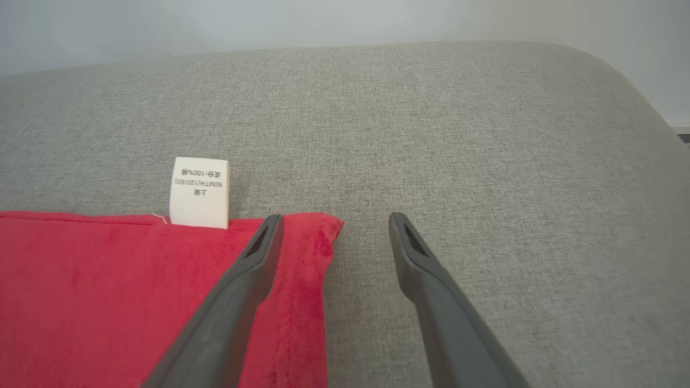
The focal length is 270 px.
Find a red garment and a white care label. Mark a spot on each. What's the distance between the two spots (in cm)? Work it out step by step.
Red garment: at (109, 278), depth ≈ 11.9 cm
White care label: at (200, 185), depth ≈ 12.1 cm
Gap in the image plane ≈ 6.0 cm
Depth gap = 12.1 − 11.9 = 0.2 cm
Distance = √(gap in the image plane² + depth gap²) = √(6.0² + 0.2²) = 6.0 cm
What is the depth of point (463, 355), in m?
0.060
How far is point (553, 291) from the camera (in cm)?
12.1
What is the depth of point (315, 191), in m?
0.145
